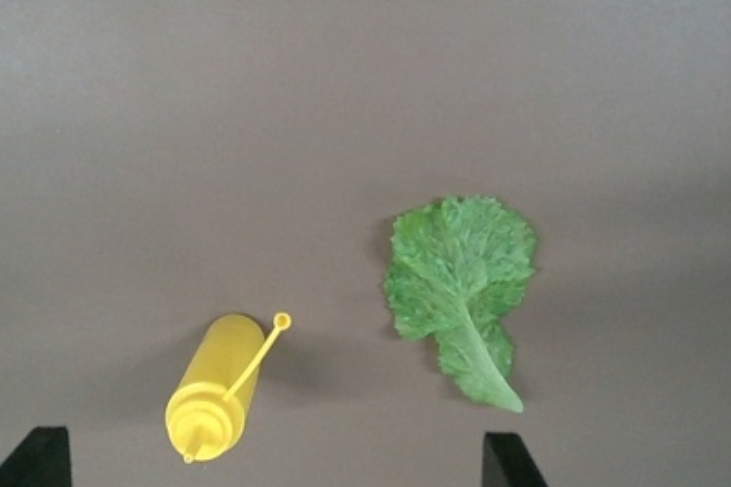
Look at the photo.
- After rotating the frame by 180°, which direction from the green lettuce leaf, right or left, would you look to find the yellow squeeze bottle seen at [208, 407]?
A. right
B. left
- A
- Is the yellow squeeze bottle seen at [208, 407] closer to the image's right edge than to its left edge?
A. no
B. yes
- A
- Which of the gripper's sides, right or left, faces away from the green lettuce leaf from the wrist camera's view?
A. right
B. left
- B
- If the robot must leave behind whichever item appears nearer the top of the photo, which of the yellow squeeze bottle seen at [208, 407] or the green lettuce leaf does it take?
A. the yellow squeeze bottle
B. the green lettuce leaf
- A
